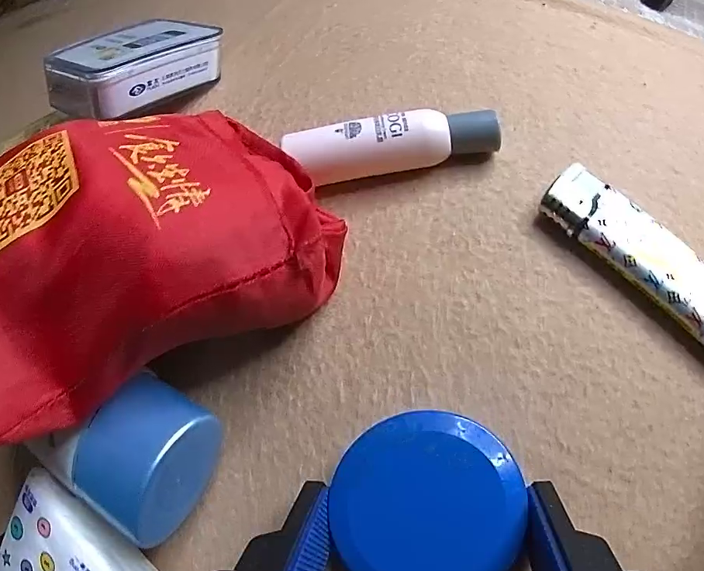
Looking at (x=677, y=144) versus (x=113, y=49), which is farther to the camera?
(x=113, y=49)

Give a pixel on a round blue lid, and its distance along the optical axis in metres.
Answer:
[426, 510], 0.104 metres

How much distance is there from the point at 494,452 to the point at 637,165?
0.12 meters

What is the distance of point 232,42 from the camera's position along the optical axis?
0.22 m

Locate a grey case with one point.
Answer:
[136, 63]

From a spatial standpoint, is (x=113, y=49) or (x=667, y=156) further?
(x=113, y=49)

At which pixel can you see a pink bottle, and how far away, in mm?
(384, 147), 152 mm

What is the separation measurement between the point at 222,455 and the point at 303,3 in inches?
8.86

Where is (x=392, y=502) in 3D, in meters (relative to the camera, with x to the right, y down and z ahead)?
(0.009, 0.052, 0.106)

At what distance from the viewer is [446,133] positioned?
0.15 m

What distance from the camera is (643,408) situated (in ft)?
0.38

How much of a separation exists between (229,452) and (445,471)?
6.7 centimetres

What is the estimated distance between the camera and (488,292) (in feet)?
0.46

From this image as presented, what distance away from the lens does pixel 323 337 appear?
144 mm

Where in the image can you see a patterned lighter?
(657, 266)

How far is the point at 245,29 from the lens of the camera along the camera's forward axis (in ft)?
0.75

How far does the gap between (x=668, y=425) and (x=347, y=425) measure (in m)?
0.09

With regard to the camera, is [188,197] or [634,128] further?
[634,128]

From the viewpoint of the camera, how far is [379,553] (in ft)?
0.34

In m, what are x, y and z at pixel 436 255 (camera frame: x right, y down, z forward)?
(0.026, -0.010, 0.148)

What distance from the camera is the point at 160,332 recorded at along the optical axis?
0.379 feet

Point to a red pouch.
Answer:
[112, 266]
